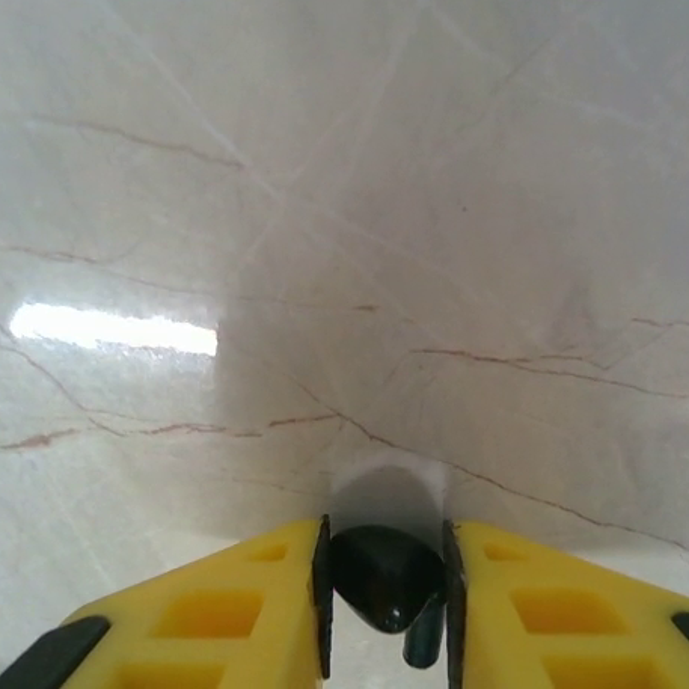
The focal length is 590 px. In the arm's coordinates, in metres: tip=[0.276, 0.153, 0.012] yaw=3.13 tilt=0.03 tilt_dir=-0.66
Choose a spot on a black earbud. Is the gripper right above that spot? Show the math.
Black earbud: at (382, 573)
Spot straight below the gripper: (386, 552)
Gap right in the picture ~ -0.001 m
Gap up in the picture ~ 0.002 m
Picture right, in the arm's axes = (cos(yaw), sin(yaw)) = (cos(3.13), sin(3.13)) = (-1.000, 0.012)
Picture up, in the arm's axes = (-sin(yaw), cos(yaw)) = (-0.012, -1.000)
Move = gap right * picture right + gap up * picture up = -0.001 * (-1.000, 0.012) + 0.002 * (-0.012, -1.000) = (0.001, -0.002) m
Target = tip + move = (0.276, 0.153) + (0.001, -0.002) = (0.277, 0.151) m
Length of the move = sqrt(0.001**2 + (-0.002)**2) = 0.002 m
Lined up (within 0.02 m)? 0.002 < 0.02, so yes
